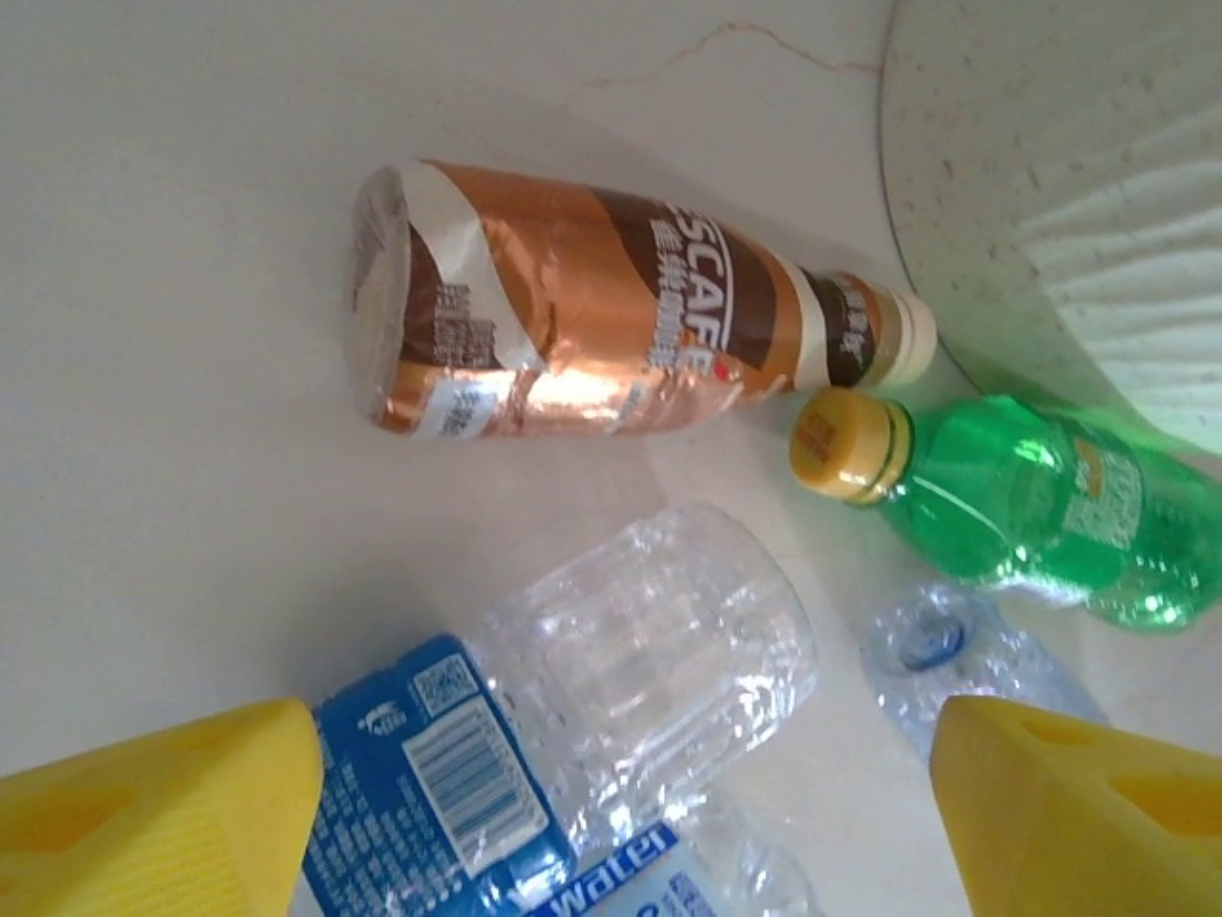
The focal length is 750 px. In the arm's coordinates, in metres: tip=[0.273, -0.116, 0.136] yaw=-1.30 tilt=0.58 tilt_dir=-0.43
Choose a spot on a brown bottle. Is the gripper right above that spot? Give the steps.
Brown bottle: pixel (571, 306)
Where the gripper would land: (452, 583)
Error right in the image ≈ 0.014 m
Error up in the image ≈ 0.064 m
Image right, in the arm's axes = (cos(yaw), sin(yaw)) = (cos(-1.30), sin(-1.30)) = (0.267, -0.964)
Image up, in the arm's axes = (-sin(yaw), cos(yaw)) = (0.964, 0.267)
Move = error right × image right + error up × image up = 0.014 × (0.267, -0.964) + 0.064 × (0.964, 0.267) = (0.065, 0.004) m
New position = tip + move = (0.273, -0.116) + (0.065, 0.004) = (0.338, -0.112) m
Distance to move = √(0.065² + 0.004²) = 0.065 m
Lined up (within 0.02 m)? 0.065 ≥ 0.02, so no
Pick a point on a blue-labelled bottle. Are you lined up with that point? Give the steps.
Blue-labelled bottle: pixel (554, 746)
Where the gripper would land: (452, 583)
Error right in the image ≈ 0.010 m
Error up in the image ≈ -0.026 m
Image right, in the arm's axes = (cos(yaw), sin(yaw)) = (cos(-1.30), sin(-1.30)) = (0.267, -0.964)
Image up, in the arm's axes = (-sin(yaw), cos(yaw)) = (0.964, 0.267)
Move = error right × image right + error up × image up = 0.010 × (0.267, -0.964) + (-0.026) × (0.964, 0.267) = (-0.022, -0.017) m
New position = tip + move = (0.273, -0.116) + (-0.022, -0.017) = (0.251, -0.133) m
Distance to move = √((-0.022)² + (-0.017)²) = 0.028 m
Lined up (within 0.02 m)? 0.028 ≥ 0.02, so no
